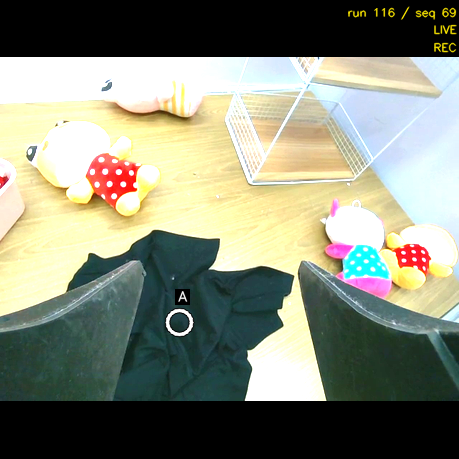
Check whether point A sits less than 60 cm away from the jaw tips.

yep

